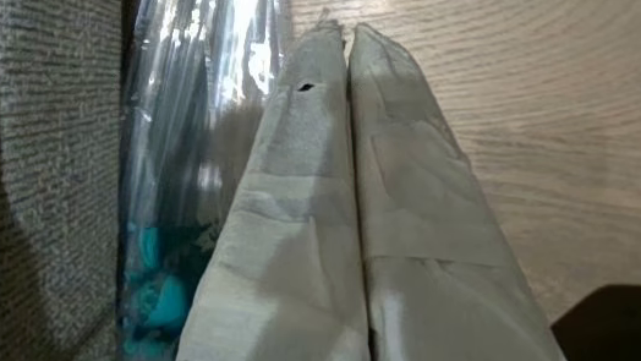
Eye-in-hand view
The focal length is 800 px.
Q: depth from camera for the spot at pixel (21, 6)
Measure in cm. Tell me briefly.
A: In this image, the depth of the spot at pixel (21, 6) is roughly 26.6cm.
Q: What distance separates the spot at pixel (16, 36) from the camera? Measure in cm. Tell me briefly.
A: The spot at pixel (16, 36) sits 26.6cm from the camera.
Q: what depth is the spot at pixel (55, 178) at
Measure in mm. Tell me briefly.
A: The depth of the spot at pixel (55, 178) is 321mm.
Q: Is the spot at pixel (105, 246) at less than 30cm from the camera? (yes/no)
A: no
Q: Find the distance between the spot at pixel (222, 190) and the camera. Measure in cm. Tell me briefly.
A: The spot at pixel (222, 190) is at a depth of 49.1cm.
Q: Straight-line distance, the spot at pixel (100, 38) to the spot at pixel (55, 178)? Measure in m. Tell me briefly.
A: The spot at pixel (100, 38) and the spot at pixel (55, 178) sit about 0.096m from each other.
